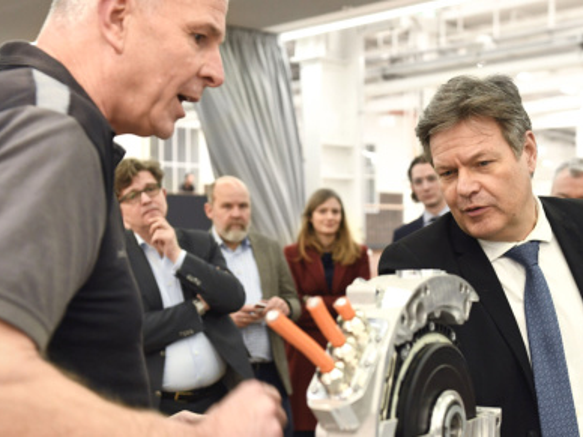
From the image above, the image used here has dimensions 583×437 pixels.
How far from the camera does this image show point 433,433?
89 cm

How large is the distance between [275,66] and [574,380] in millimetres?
4903

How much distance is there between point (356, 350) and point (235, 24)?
5.30 meters

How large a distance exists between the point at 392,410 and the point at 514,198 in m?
0.88

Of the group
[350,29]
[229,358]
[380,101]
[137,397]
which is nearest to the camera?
[137,397]

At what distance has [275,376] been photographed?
388 cm

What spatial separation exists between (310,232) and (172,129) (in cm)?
359

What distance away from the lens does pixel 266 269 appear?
13.3ft

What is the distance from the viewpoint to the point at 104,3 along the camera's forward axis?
944 mm

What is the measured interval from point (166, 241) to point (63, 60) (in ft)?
7.09

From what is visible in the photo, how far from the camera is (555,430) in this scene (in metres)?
1.52

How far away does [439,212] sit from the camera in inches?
181

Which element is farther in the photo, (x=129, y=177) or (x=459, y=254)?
(x=129, y=177)

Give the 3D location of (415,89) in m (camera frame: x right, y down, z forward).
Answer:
(1.58, -1.65, 10.73)

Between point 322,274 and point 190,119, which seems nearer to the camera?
point 322,274

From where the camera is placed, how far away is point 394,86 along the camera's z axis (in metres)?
10.8

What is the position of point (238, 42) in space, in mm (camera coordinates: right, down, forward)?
(-378, -1247, 5983)

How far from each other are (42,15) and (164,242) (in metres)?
2.66

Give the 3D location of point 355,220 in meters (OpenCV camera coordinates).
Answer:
(0.63, 0.01, 8.25)

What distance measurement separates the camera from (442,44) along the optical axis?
36.1ft

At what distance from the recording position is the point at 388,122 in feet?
50.6

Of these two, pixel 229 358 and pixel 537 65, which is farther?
pixel 537 65

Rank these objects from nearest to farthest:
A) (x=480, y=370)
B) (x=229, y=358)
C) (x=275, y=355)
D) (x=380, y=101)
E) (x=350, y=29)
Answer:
1. (x=480, y=370)
2. (x=229, y=358)
3. (x=275, y=355)
4. (x=350, y=29)
5. (x=380, y=101)
